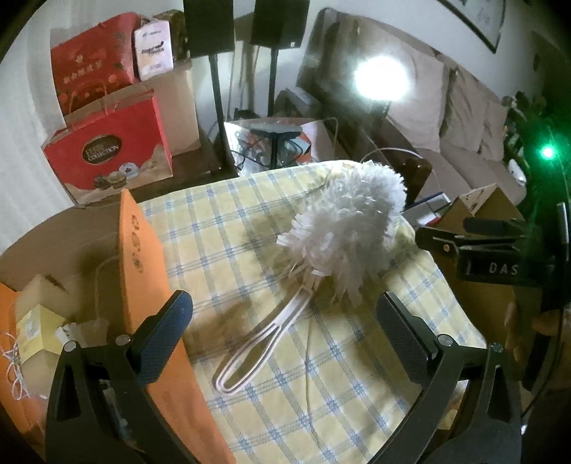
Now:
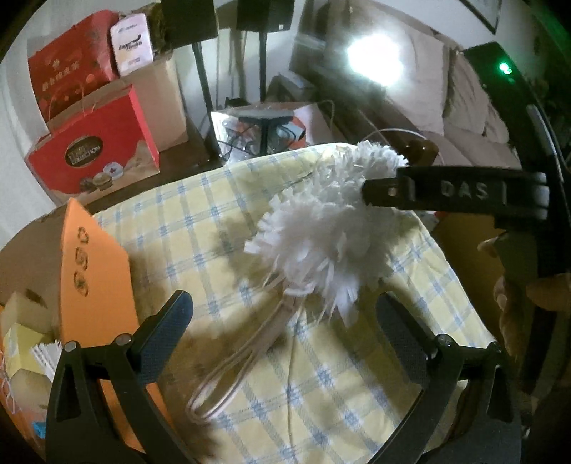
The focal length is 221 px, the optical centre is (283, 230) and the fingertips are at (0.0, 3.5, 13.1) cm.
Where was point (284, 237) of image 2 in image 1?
[310, 233]
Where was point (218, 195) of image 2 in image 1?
[244, 200]
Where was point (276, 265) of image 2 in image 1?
[304, 253]
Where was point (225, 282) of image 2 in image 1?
[253, 271]
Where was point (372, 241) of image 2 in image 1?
[374, 240]
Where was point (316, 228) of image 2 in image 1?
[334, 227]
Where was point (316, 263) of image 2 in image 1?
[334, 252]
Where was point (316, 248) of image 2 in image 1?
[334, 242]
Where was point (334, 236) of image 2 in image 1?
[348, 233]
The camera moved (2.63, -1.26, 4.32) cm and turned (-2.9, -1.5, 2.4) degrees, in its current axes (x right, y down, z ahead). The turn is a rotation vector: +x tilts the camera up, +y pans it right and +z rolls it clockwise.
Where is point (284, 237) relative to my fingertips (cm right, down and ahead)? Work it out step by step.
In image 1: (310, 233)
Lens distortion: small
Without the rotation = (310, 233) rotated by (2.9, 1.5, -2.4) degrees = (316, 221)
Parallax in x = 316 - 284 = 32 px
Pixels from centre = 316 - 283 = 33 px
Depth = (focal length * move right - pixels from centre * move ahead) / parallax = (221 * 2.63 - 33 * 4.32) / 32 = (581.23 - 142.56) / 32 = 438.67 / 32 = 13.7 cm
Right of the camera = (x - centre x) * depth / focal length = (284 - 283) * 13.7 / 221 = 0.1 cm
Down from the camera = (y - centre y) * depth / focal length = (237 - 230) * 13.7 / 221 = 0.4 cm
Offset = (right, down, depth) - fingertips = (0.1, 0.4, 13.7) - (0.0, 3.5, 13.1) = (0.1, -3.1, 0.6) cm
Between the fingers? no
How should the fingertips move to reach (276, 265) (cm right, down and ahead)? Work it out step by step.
In image 1: (304, 253)
Lens distortion: small
Without the rotation = (304, 253) rotated by (2.9, 1.5, -2.4) degrees = (310, 241)
Parallax in x = 310 - 276 = 34 px
Pixels from centre = 310 - 283 = 27 px
Depth = (focal length * move right - pixels from centre * move ahead) / parallax = (221 * 2.63 - 27 * 4.32) / 34 = (581.23 - 116.64) / 34 = 464.59 / 34 = 13.7 cm
Right of the camera = (x - centre x) * depth / focal length = (276 - 283) * 13.7 / 221 = -0.4 cm
Down from the camera = (y - centre y) * depth / focal length = (265 - 230) * 13.7 / 221 = 2.2 cm
Offset = (right, down, depth) - fingertips = (-0.4, 2.2, 13.7) - (0.0, 3.5, 13.1) = (-0.4, -1.3, 0.6) cm
Between the fingers? maybe
